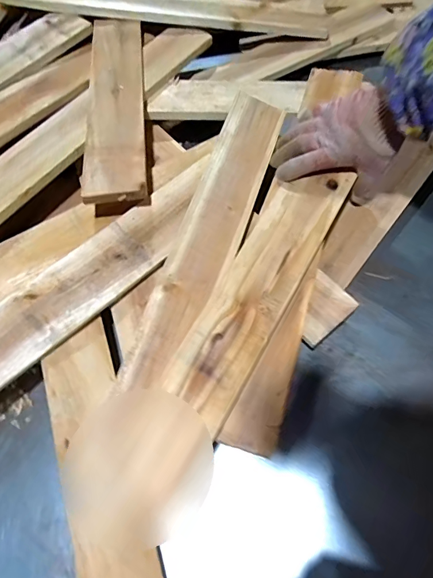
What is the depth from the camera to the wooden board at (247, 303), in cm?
46.8
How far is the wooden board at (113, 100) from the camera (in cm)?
59.1
